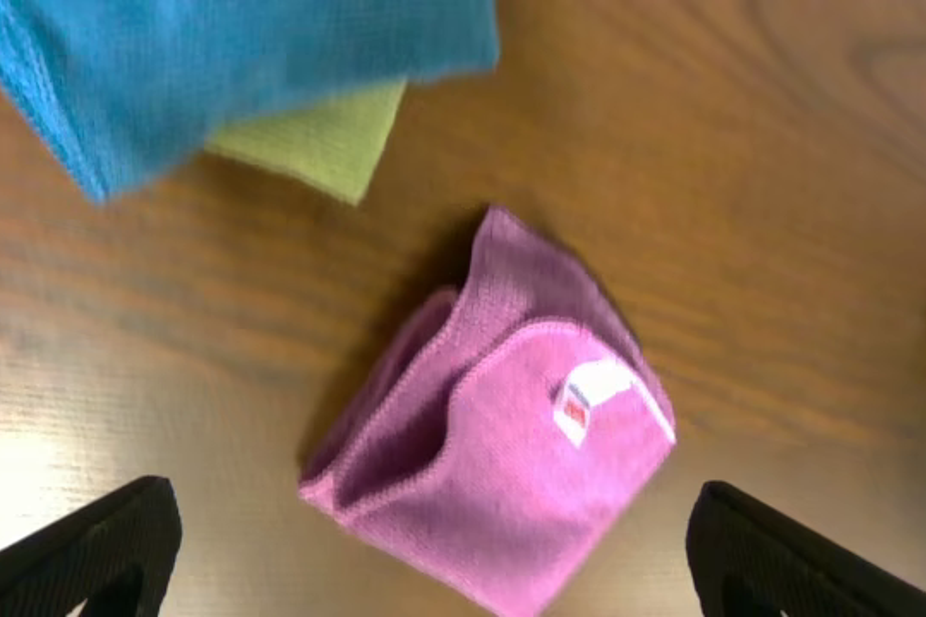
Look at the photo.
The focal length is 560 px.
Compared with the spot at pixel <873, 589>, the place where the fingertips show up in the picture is higher.
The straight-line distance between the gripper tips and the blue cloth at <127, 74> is 13 centimetres.
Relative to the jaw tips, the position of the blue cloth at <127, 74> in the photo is higher.
